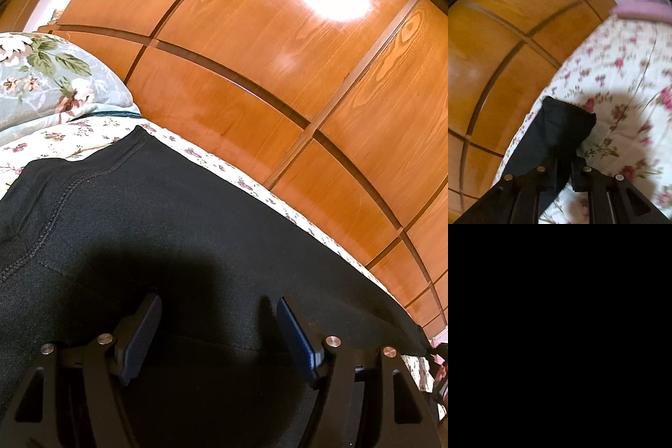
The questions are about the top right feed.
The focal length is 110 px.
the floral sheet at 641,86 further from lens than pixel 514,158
No

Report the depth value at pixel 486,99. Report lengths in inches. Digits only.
10.2

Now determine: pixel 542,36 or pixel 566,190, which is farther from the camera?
pixel 542,36

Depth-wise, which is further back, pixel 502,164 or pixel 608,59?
pixel 502,164

